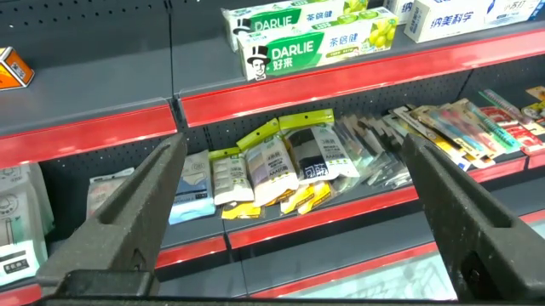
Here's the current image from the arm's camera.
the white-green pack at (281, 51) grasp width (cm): 5.3
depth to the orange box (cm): 39.6
